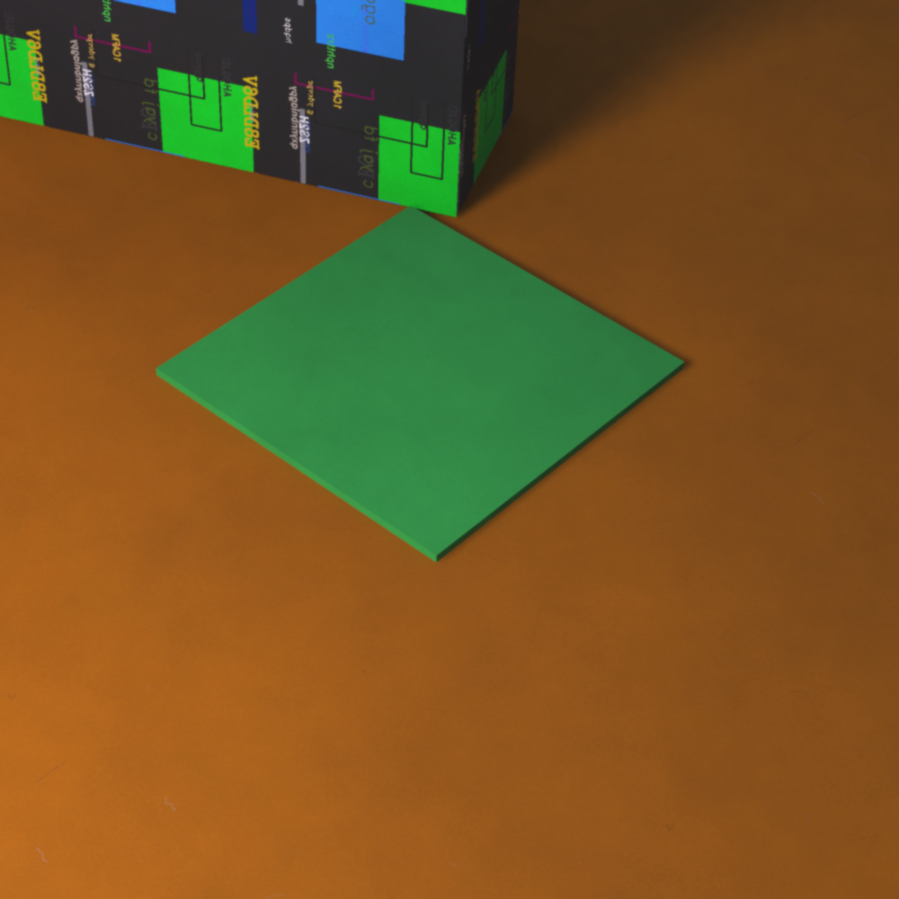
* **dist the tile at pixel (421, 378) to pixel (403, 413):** 0.6 in.
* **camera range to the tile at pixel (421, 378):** 23.9 in.
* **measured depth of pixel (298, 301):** 24.8 in.
